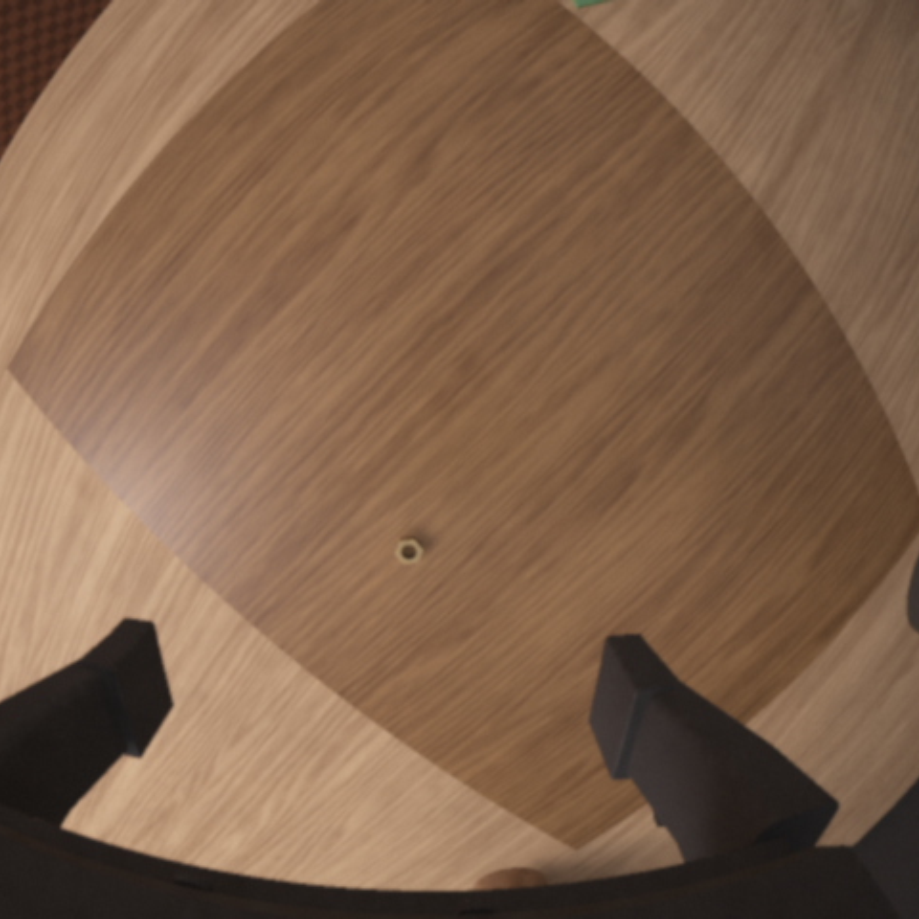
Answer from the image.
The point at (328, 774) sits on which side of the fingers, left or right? Left.
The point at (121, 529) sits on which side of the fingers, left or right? Left.
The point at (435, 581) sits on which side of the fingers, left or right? Right.
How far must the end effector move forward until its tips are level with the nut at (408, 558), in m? 0.097 meters.
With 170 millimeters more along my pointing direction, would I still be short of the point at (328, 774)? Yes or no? No.
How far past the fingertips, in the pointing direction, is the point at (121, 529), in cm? 10.1 centimeters.
